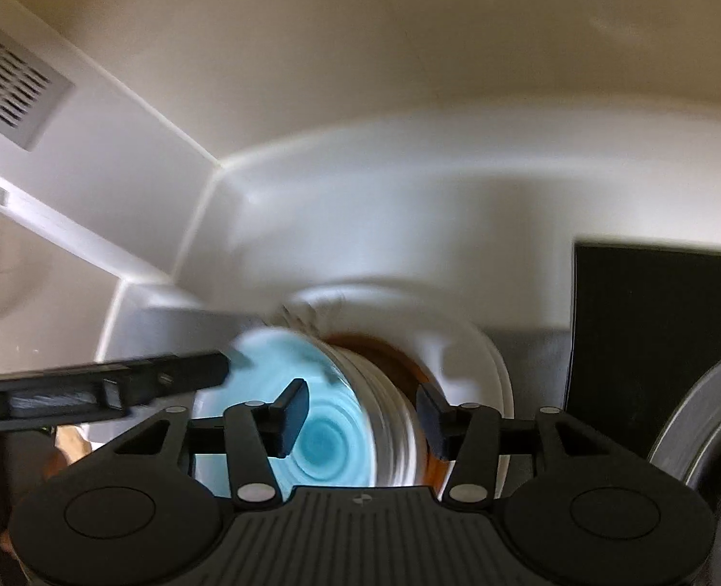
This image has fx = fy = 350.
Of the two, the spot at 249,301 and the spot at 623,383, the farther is the spot at 249,301.
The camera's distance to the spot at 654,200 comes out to 19.6 centimetres.
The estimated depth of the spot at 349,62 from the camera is 23.5 centimetres.
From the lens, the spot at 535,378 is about 19.8 centimetres away.
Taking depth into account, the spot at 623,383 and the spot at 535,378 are 5.9 centimetres apart.
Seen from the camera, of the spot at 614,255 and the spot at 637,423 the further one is the spot at 614,255.
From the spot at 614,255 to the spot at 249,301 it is 31.9 centimetres.
